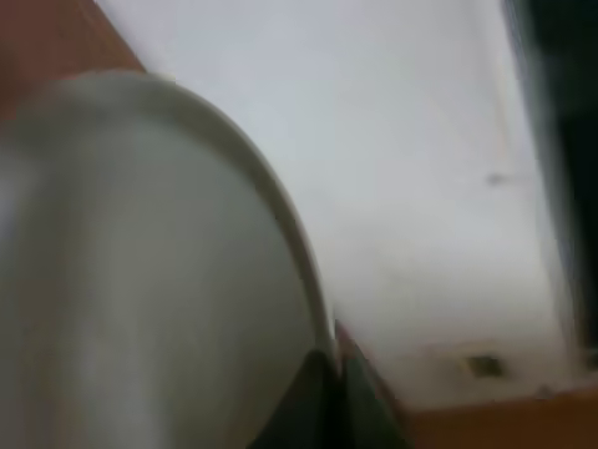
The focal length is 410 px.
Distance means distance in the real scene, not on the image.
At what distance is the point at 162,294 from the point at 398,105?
38.7cm

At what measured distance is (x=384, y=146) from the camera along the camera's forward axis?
1.599 ft

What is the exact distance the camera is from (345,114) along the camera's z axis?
470mm

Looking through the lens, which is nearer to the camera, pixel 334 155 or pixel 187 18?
pixel 187 18

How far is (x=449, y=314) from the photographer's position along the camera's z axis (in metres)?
0.662

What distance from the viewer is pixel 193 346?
0.126 m

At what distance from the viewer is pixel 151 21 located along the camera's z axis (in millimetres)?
446

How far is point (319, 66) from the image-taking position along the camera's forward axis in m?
0.440

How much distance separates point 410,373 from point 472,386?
129 mm

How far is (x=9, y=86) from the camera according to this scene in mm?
360

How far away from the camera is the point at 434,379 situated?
0.792 m

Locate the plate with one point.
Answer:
(123, 275)

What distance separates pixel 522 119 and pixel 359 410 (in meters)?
0.463

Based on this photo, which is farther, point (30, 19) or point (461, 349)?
point (461, 349)

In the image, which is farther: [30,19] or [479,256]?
[479,256]

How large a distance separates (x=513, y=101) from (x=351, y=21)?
7.67 inches

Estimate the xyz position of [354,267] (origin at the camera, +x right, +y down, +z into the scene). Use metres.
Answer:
(0.088, 0.067, 0.630)

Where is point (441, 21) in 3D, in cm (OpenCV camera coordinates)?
(14.2, -20.1, 38.8)
